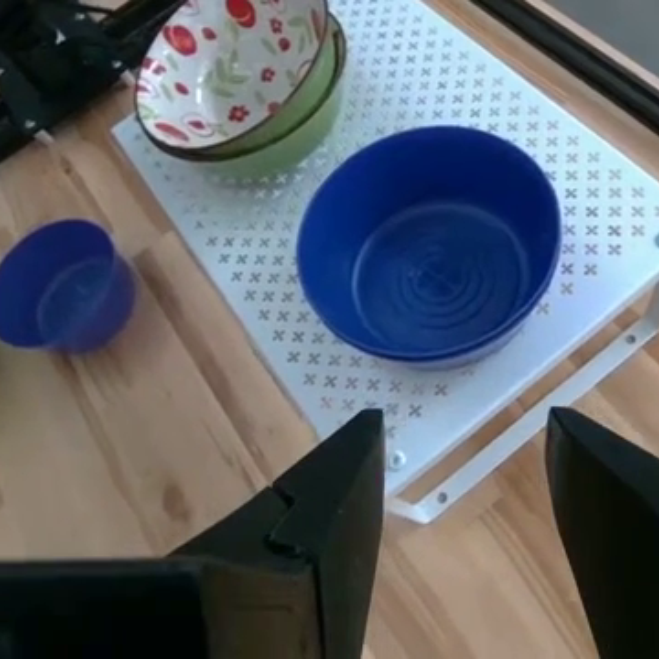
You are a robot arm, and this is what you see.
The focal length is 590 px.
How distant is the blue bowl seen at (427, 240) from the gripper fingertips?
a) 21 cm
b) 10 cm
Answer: a)
